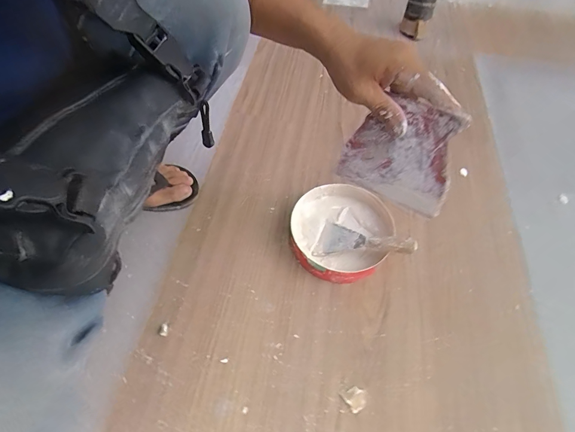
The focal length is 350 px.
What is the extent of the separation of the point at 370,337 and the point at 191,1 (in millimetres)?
489

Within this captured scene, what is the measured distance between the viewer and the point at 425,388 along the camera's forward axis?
49.7 centimetres

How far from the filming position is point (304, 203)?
0.636 m

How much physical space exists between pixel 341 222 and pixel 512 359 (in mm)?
338

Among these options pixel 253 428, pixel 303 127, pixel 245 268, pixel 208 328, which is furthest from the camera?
pixel 303 127

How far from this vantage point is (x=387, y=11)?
3.857 ft

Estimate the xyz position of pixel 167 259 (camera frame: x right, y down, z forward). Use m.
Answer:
(-0.206, 0.075, 0.593)

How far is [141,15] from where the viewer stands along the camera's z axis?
27.4 centimetres

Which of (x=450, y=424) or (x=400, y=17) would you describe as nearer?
(x=450, y=424)

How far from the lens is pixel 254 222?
647 millimetres

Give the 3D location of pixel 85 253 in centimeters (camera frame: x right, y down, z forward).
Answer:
(-11.1, 2.1, 19.0)

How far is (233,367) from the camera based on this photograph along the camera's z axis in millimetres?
502

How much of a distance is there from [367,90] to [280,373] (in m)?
0.396

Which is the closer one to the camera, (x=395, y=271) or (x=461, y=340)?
(x=461, y=340)

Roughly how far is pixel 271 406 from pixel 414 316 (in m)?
0.262

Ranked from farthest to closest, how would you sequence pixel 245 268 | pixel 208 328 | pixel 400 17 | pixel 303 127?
pixel 400 17, pixel 303 127, pixel 245 268, pixel 208 328

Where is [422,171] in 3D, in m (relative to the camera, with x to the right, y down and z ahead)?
(0.146, -0.048, 0.373)

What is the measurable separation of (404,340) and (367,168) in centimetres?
29.2

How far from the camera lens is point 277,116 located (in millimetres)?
794

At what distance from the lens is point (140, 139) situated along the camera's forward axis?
0.261m

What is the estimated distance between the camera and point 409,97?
36.2cm

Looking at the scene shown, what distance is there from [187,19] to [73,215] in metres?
0.226

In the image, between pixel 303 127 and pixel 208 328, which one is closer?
pixel 208 328
